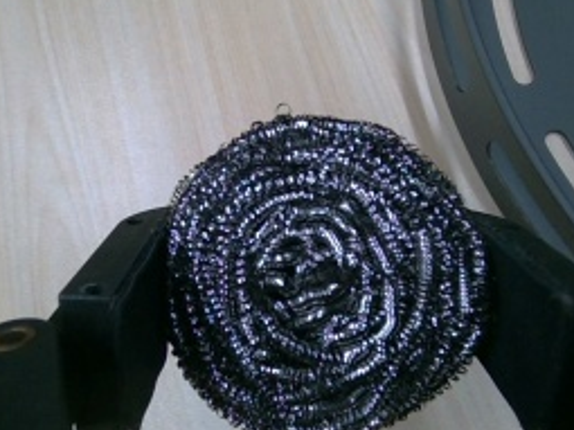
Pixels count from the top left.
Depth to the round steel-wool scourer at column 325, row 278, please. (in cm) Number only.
6.9
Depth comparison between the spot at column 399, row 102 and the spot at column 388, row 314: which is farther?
spot at column 399, row 102
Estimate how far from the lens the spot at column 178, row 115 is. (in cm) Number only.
19.9
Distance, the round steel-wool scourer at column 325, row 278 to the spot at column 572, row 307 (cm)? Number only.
3.2
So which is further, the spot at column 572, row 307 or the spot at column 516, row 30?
spot at column 516, row 30
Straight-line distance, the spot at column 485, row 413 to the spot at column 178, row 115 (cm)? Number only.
15.9
